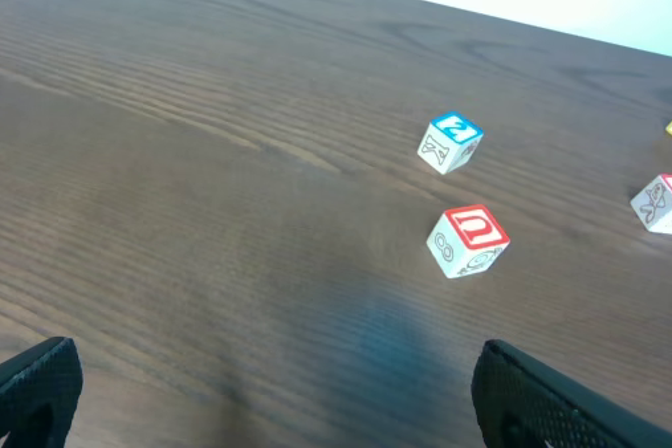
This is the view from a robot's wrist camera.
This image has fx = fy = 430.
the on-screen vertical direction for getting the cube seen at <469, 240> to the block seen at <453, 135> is up
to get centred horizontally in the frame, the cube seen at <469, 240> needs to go left.
